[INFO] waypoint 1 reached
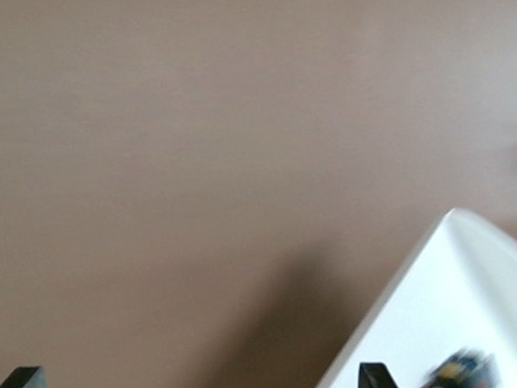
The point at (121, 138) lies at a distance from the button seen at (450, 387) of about 33.0 cm.
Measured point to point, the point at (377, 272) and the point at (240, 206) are 19.9 cm apart.
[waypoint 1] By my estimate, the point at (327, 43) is 56.3 cm from the camera.
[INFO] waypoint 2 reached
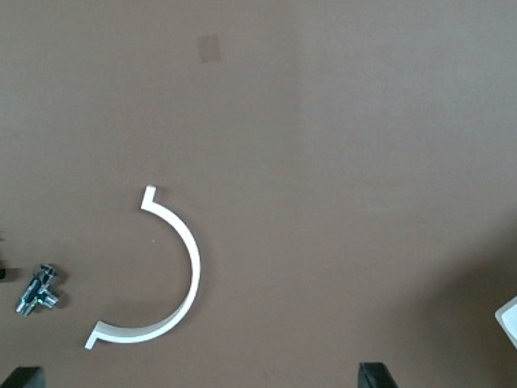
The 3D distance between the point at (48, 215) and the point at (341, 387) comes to 39.1 cm.
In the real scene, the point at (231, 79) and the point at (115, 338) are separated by 31.6 cm, point to point.
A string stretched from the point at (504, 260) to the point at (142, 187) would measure 42.4 cm.
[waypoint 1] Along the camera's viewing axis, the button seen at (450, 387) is 42.4 cm out.
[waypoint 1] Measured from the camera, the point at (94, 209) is 42.1 cm away.
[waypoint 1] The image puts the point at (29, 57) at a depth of 39.1 cm.
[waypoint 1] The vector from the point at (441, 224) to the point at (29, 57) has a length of 34.8 cm.
